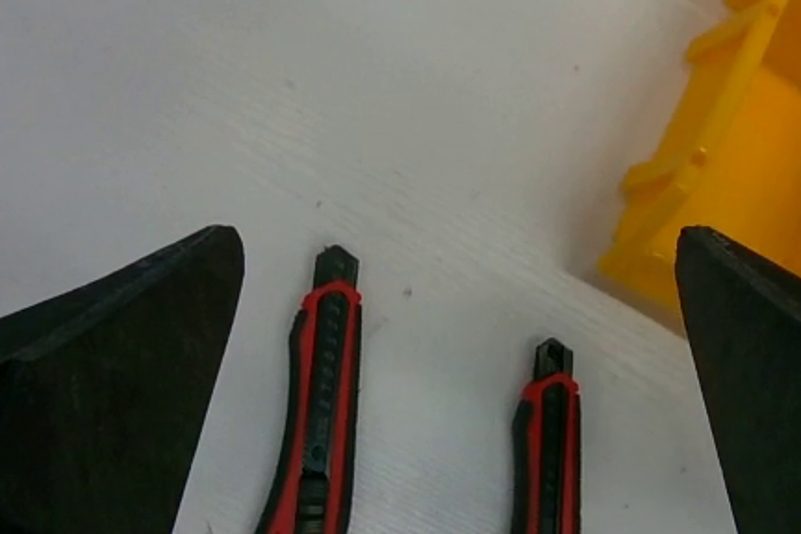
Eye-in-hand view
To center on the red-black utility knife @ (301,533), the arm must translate left.
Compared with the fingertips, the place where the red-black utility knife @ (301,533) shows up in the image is lower.
